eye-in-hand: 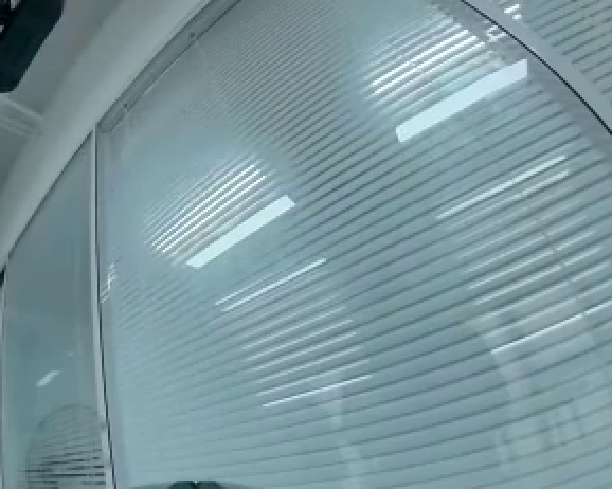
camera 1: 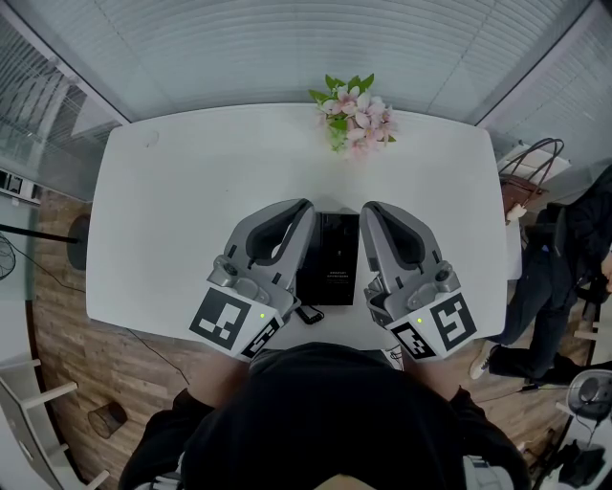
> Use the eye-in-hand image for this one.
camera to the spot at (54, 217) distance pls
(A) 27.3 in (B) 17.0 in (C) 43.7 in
(C)
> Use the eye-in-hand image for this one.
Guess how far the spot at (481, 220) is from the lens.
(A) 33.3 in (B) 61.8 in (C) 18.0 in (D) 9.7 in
(C)
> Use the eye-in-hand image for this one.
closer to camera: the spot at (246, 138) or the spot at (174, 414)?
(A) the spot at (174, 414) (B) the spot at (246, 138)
(A)
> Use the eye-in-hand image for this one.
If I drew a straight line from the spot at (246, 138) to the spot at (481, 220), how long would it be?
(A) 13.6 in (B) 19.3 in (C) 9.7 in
(B)
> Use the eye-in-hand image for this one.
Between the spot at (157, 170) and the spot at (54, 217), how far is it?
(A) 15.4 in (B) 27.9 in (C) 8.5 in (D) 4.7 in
(B)
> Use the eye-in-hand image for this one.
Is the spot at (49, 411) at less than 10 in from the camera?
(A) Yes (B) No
(B)
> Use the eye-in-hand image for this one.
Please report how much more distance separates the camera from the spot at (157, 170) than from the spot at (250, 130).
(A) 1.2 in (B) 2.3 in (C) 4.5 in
(C)
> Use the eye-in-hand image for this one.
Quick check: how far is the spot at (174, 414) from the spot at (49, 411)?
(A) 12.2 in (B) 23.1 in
(B)
